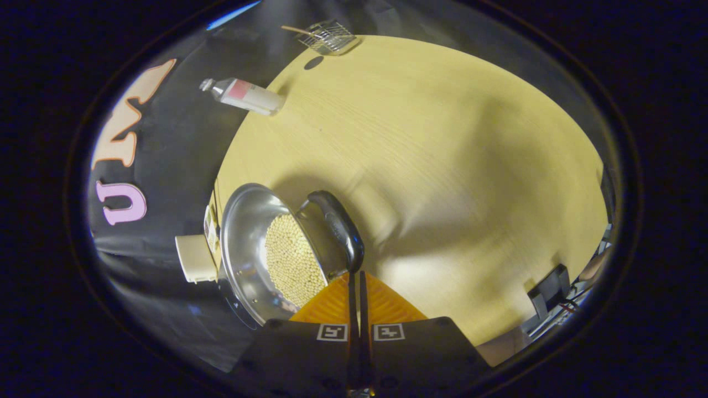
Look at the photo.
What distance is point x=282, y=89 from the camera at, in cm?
30.8cm
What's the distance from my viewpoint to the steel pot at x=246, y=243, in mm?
269mm
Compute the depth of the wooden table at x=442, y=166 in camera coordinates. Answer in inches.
6.1in
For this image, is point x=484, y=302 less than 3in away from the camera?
no
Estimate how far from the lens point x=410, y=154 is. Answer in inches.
6.8in
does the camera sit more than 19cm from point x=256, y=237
yes
